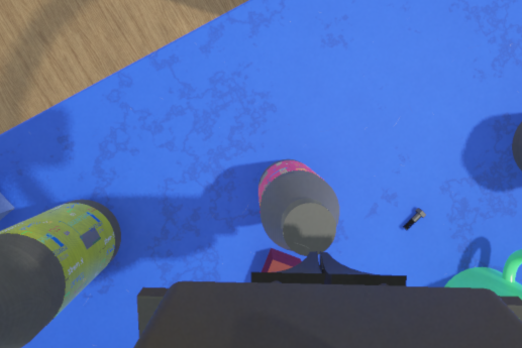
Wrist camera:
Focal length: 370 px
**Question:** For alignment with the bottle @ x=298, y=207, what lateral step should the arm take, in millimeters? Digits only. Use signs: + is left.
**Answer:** 9

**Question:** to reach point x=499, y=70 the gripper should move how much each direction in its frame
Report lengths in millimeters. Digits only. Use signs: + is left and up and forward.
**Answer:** -180, 88, 197

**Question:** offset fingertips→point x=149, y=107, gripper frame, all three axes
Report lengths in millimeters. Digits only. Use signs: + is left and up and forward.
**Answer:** 136, 55, 157

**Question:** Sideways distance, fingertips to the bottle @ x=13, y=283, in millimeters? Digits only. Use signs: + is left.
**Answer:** 159

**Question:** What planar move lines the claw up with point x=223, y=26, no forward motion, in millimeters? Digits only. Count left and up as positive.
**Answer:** 73, 125

